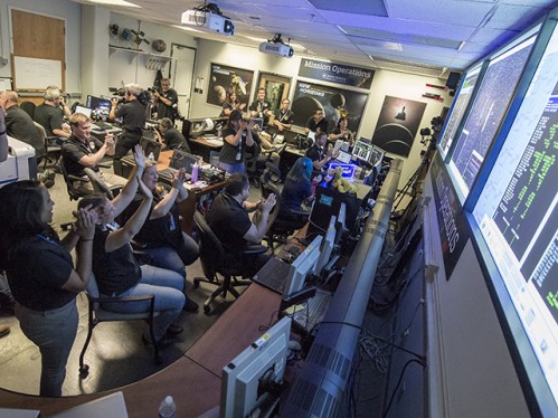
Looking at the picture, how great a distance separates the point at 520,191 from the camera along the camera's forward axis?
1.49m

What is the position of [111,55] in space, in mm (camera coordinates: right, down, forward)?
(-3904, -3561, 7807)

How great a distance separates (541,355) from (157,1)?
5.05 m

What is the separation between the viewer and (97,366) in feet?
7.81

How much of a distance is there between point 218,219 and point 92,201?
3.89 feet

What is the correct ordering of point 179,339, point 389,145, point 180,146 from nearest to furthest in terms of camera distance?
point 179,339
point 180,146
point 389,145

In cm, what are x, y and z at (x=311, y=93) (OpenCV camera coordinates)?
(81, -301, 917)

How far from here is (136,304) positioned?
224 cm

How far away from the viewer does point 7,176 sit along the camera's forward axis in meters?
3.01

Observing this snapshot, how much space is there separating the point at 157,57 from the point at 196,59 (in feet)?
5.59

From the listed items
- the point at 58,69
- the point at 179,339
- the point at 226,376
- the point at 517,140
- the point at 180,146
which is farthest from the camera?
the point at 58,69

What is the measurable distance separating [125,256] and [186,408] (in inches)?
41.5

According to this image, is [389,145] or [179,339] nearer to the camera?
[179,339]

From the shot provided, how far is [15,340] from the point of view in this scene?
7.94 feet

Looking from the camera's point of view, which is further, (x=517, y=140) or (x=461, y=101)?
(x=461, y=101)

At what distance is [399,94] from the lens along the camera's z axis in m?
8.32

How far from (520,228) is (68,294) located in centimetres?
199

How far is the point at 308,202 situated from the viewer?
4351 millimetres

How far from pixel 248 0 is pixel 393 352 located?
3.28 meters

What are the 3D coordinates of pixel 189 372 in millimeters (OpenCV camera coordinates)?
(-431, 783, 1636)

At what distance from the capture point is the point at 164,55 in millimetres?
9330

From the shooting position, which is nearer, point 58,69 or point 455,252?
point 455,252

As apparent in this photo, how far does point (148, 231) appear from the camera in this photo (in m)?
2.82
